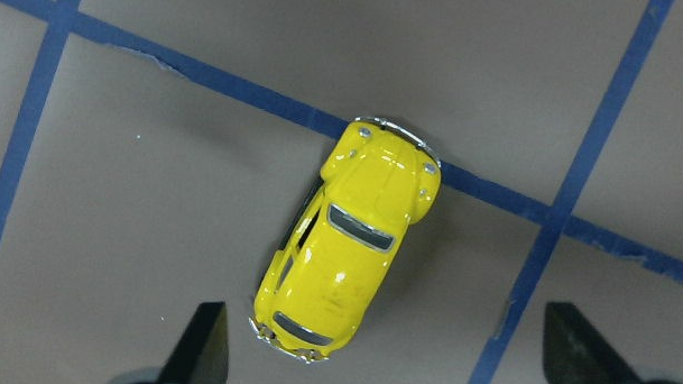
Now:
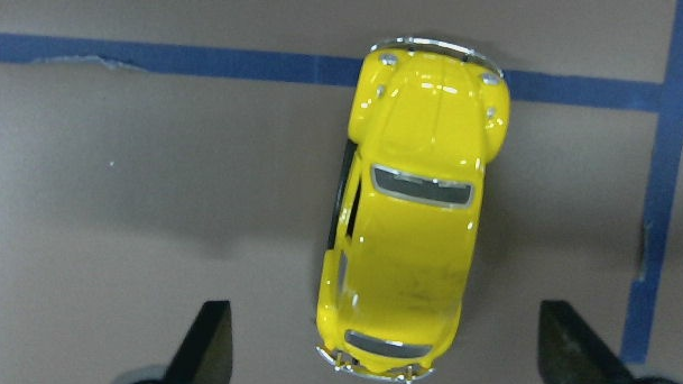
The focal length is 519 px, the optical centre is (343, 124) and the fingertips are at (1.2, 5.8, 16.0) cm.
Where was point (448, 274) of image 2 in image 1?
[359, 293]
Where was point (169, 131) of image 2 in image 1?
[190, 127]
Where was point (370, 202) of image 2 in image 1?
[321, 229]
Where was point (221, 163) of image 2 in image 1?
[220, 162]
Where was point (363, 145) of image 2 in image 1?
[329, 186]
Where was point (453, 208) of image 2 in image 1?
[376, 250]
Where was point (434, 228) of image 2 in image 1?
[359, 260]
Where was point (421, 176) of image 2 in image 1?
[361, 221]
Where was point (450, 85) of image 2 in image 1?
[401, 163]
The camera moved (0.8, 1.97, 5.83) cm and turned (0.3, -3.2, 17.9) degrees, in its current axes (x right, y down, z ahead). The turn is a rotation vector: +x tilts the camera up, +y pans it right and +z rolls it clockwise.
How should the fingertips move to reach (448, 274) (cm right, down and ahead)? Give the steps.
Same point in image 1: (359, 293)
Lens distortion: small, but the shift is too small to rely on once the turn is undone
Depth ≈ 15.7 cm
Right of the camera = (x - centre x) * depth / focal length = (448 - 343) * 15.7 / 519 = 3.2 cm
Down from the camera = (y - centre y) * depth / focal length = (274 - 124) * 15.7 / 519 = 4.5 cm
From the fingertips = (right, down, depth) - fingertips = (3.2, 4.5, 15.7) - (1.2, 5.8, 16.0) = (2.0, -1.3, -0.3) cm
Between the fingers? maybe
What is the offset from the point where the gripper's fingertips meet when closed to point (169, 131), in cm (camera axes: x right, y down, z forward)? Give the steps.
Same point in image 1: (190, 127)
Lens distortion: small
With the camera's turn undone = (190, 127) rotated by (-0.3, 3.2, -17.9) degrees = (229, 171)
Disparity in x = 229 - 169 = 60 px
Pixels from centre = 229 - 343 = -114 px
Depth = (focal length * move right - pixels from centre * move ahead) / disparity = (519 * 0.8 - (-114) * 5.83) / 60 = (415.2 - (-664.62)) / 60 = 1079.82 / 60 = 18.0 cm
Right of the camera = (x - centre x) * depth / focal length = (169 - 343) * 18.0 / 519 = -6.0 cm
Down from the camera = (y - centre y) * depth / focal length = (131 - 124) * 18.0 / 519 = 0.2 cm
From the fingertips = (right, down, depth) - fingertips = (-6.0, 0.2, 18.0) - (1.2, 5.8, 16.0) = (-7.2, -5.6, 2.0) cm
Between the fingers? no
